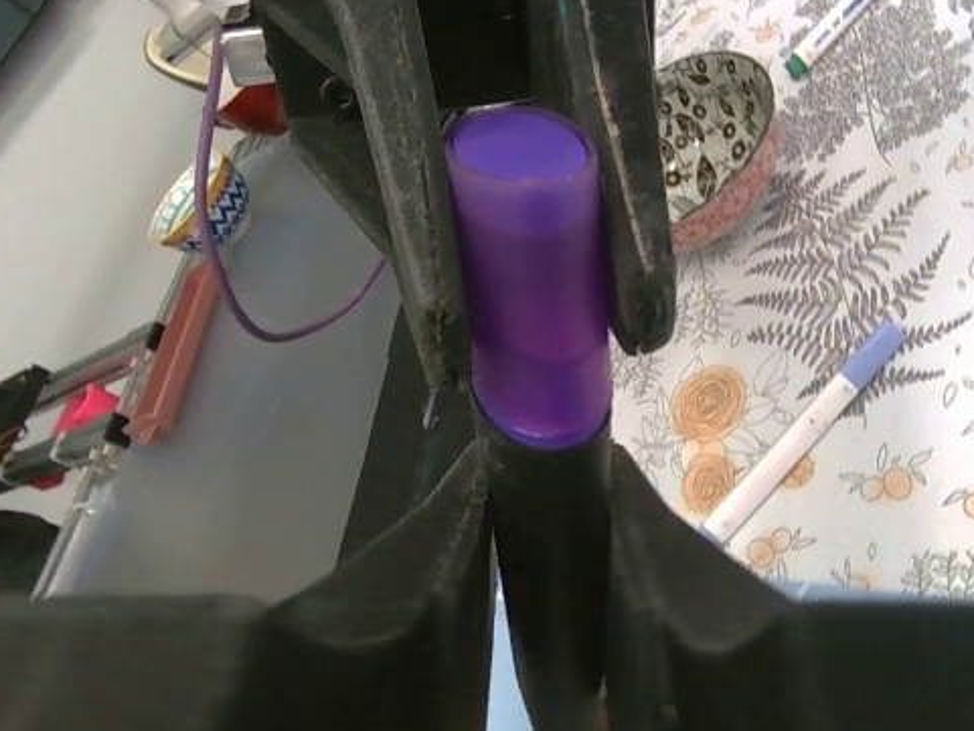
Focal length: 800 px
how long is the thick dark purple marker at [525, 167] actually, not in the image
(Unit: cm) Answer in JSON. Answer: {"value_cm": 3.8}
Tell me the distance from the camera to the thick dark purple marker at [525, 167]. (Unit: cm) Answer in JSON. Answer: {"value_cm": 8.0}
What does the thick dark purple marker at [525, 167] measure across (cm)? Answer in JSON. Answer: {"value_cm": 1.5}
